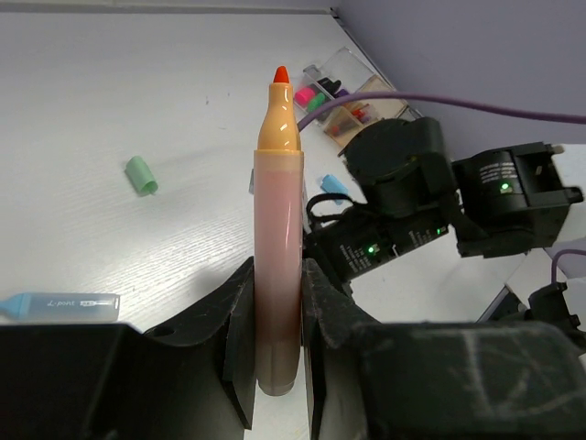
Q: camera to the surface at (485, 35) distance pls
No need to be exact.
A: Estimated at 27 inches.
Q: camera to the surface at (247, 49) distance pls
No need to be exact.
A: Estimated at 25 inches.
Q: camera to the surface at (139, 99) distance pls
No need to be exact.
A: Estimated at 19 inches.
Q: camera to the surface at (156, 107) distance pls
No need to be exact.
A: Estimated at 19 inches.
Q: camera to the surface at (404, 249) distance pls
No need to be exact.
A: Estimated at 12 inches.
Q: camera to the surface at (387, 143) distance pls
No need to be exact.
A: Estimated at 10 inches.
